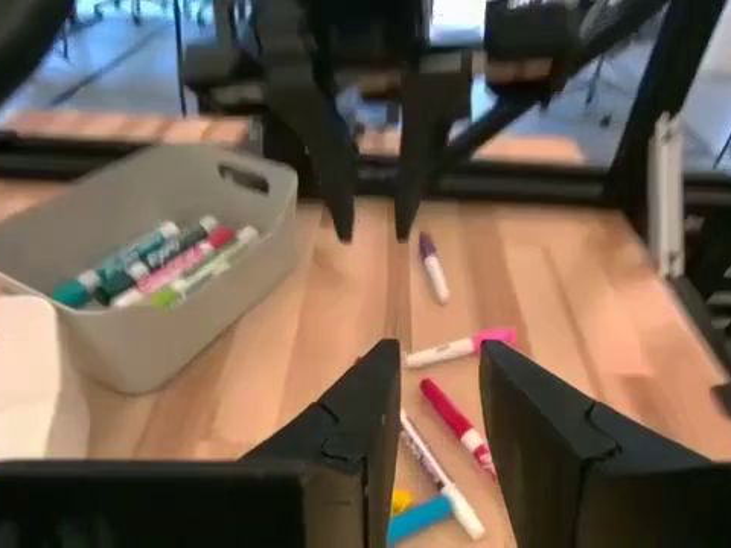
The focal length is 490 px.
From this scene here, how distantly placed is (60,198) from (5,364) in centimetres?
13.3

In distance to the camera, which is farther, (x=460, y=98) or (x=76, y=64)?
(x=76, y=64)

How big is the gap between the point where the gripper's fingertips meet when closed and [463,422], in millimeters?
216

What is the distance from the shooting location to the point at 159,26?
4.209 meters

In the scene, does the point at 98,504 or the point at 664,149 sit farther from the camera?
the point at 664,149

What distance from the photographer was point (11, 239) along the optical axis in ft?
1.145

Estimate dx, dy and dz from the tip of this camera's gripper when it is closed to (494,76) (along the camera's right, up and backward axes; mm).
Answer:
(40, 108, -108)

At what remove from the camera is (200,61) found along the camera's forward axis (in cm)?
24.4

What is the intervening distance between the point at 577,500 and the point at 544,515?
1.2 centimetres

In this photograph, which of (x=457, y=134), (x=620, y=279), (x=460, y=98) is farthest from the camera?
(x=457, y=134)

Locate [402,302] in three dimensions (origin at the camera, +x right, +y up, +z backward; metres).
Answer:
(0.031, -0.023, -0.408)

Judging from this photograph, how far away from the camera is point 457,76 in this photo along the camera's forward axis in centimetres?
21.0

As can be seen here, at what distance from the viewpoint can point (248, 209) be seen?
0.445 m

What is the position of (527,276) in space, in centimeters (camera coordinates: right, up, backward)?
(14.6, -0.2, -43.6)

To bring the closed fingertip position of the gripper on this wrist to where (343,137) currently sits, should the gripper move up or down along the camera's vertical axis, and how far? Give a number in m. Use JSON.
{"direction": "up", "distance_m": 0.082}

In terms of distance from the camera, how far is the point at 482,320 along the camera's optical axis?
391 mm

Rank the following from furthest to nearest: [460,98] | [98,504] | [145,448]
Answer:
[145,448], [460,98], [98,504]

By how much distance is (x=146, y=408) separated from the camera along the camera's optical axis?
32.6cm

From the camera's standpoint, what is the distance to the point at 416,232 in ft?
1.601

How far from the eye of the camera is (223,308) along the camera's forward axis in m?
0.361

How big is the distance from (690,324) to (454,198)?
0.256m

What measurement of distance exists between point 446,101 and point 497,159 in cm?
37.1

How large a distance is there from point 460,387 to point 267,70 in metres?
0.232

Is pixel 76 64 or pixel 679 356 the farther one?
pixel 76 64

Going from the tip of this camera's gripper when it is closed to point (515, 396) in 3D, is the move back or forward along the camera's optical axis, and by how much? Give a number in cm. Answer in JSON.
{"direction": "back", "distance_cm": 2.8}

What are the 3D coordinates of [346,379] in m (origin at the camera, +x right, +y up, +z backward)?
(-0.003, -0.018, -0.084)

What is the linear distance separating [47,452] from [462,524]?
0.213 metres
